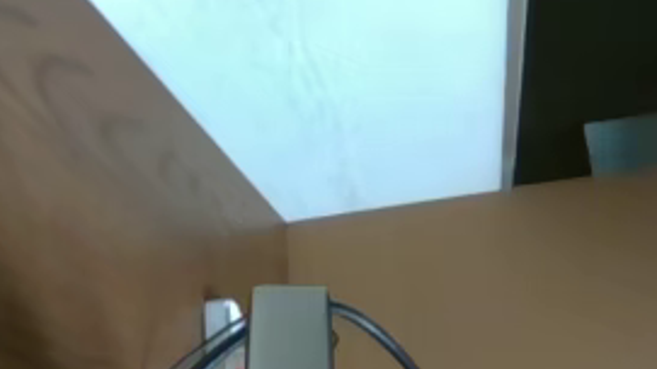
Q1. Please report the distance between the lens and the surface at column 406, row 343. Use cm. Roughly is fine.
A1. 121 centimeters.

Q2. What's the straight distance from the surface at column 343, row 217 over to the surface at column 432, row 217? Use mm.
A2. 147 millimeters.

